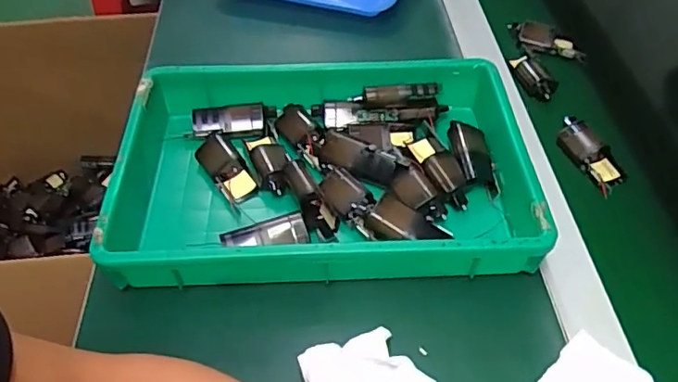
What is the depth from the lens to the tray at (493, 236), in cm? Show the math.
Edges: (92, 239), (556, 227)
Actual span parallel to the image plane ≈ 44.6 cm
Span in the image = √((556 − 92)² + (239 − 227)²) = 464 px
Focal length ≈ 550 px
Depth = focal length × actual span ÷ span in the image = 550 × 44.6 ÷ 464 = 52.9 cm
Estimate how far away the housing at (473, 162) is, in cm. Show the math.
Edges: (467, 123), (490, 192)
Actual span parallel to the image plane ≈ 7.1 cm
Span in the image = √((490 − 467)² + (192 − 123)²) = 73 px
Depth = focal length × actual span ÷ span in the image = 550 × 7.1 ÷ 73 = 53.5 cm
